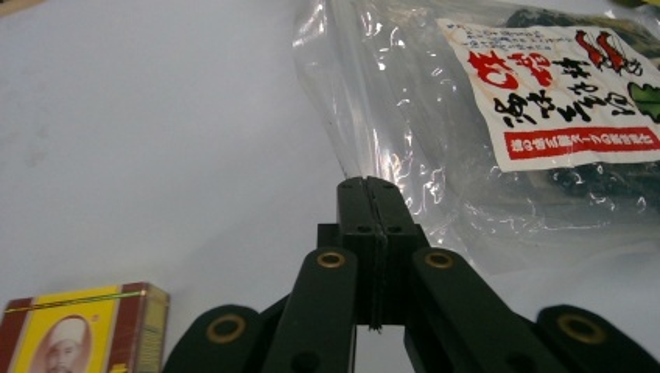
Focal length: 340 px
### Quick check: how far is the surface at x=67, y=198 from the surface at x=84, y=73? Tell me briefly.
About 10.8cm apart.

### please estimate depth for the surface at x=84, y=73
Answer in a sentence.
The surface at x=84, y=73 sits about 24.5cm away.

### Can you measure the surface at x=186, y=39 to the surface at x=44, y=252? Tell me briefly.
Looks like 17.5cm.

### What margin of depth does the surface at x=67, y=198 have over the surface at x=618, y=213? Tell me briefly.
About 2.6cm.

